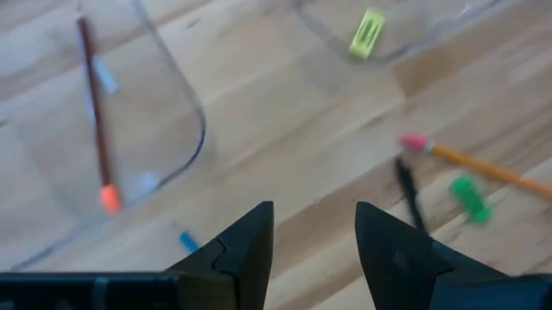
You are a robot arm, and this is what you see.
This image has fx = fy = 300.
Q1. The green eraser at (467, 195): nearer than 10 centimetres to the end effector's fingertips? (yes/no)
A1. no

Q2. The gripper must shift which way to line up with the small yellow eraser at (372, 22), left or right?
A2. right

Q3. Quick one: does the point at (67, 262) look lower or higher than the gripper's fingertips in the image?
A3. lower

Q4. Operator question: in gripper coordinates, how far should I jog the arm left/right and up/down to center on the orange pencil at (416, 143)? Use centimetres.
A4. right by 11.7 centimetres, then down by 2.7 centimetres

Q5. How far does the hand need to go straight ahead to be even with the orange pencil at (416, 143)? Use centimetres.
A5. 19.8 centimetres

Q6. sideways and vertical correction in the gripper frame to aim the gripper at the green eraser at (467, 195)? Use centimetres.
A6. right by 17.2 centimetres, then down by 7.8 centimetres

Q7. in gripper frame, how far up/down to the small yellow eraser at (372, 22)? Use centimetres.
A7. up by 9.3 centimetres

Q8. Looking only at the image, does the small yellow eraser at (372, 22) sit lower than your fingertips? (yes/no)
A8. no

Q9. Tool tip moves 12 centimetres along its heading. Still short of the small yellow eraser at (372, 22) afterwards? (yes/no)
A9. yes

